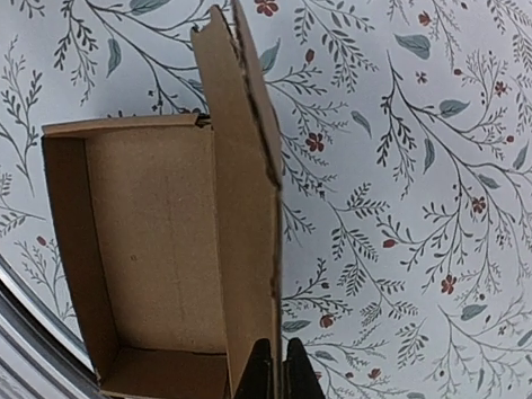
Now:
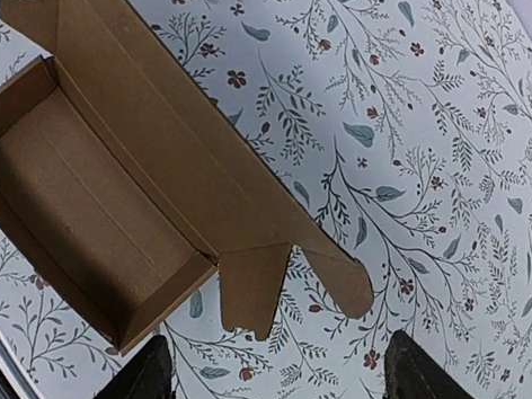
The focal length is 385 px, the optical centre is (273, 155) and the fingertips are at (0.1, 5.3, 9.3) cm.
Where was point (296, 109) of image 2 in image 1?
[341, 28]
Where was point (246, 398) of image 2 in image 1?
[329, 343]
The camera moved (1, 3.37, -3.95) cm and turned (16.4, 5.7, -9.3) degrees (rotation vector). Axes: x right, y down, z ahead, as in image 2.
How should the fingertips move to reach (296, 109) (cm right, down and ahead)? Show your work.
Match in image 1: (341, 28)
Lens distortion: too large to triangulate
Depth ≈ 33.1 cm
Right of the camera = (x - centre x) * depth / focal length = (296 - 273) * 33.1 / 385 = 2.0 cm
Down from the camera = (y - centre y) * depth / focal length = (109 - 155) * 33.1 / 385 = -4.0 cm
From the fingertips = (right, down, depth) - fingertips = (2.0, -4.0, 33.1) - (0.1, 5.3, 9.3) = (1.9, -9.3, 23.8) cm
Is that point where the fingertips would close? no
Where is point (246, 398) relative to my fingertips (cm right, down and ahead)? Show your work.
Match in image 1: (329, 343)
Lens distortion: too large to triangulate
Depth ≈ 27.5 cm
Right of the camera ≈ -2.2 cm
Down from the camera ≈ 20.2 cm
From the fingertips = (right, down, depth) - fingertips = (-2.2, 20.2, 27.5) - (0.1, 5.3, 9.3) = (-2.3, 14.9, 18.2) cm
Is that point where the fingertips would close? no
